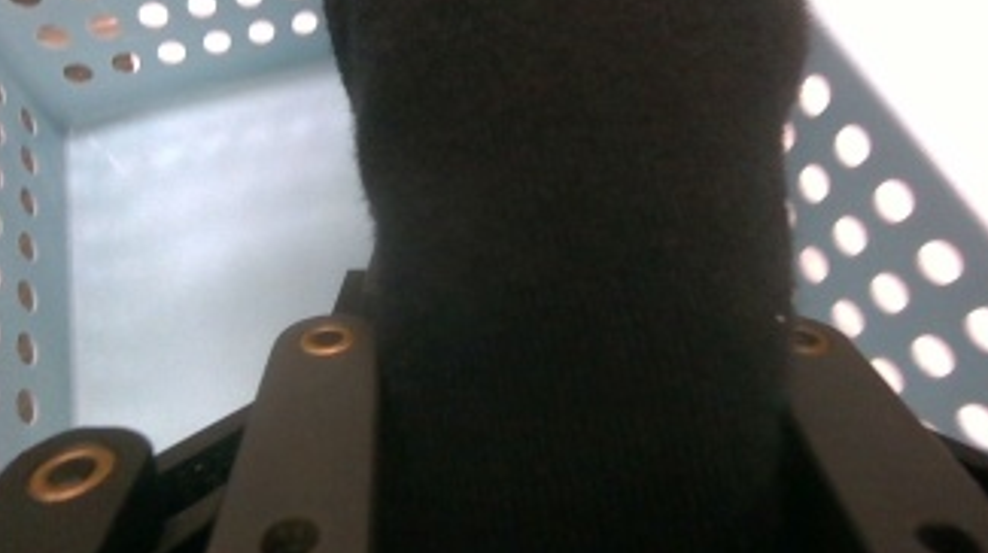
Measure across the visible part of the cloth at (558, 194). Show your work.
Physical span ~ 4.0 cm
Edges: (366, 194), (782, 194)
Apparent span = 782 - 366 = 416 px
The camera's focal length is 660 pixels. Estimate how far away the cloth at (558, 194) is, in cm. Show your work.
Depth = focal length * physical span / apparent span = 660 * 4.0 / 416 = 6.3 cm
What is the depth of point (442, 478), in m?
0.07
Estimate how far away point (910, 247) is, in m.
0.14
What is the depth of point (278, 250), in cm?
20.6
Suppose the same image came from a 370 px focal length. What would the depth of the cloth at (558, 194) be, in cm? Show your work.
Depth = focal length * physical span / apparent span = 370 * 4.0 / 416 = 3.6 cm
